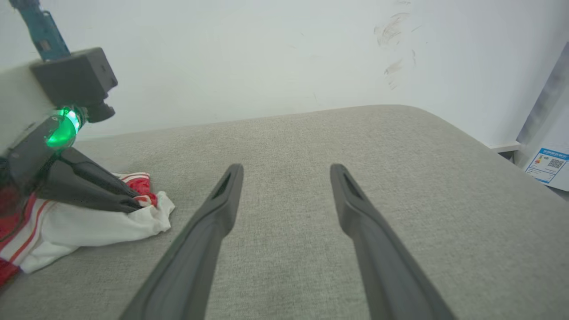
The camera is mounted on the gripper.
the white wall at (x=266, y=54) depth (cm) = 51.4
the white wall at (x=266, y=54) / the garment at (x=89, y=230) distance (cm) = 47.7
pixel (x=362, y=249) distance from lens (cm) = 7.2
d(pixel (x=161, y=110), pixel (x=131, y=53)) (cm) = 14.4
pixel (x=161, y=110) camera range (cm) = 56.4
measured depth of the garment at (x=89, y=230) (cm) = 16.9
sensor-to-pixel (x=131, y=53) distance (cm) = 48.5
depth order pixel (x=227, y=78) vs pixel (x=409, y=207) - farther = pixel (x=227, y=78)
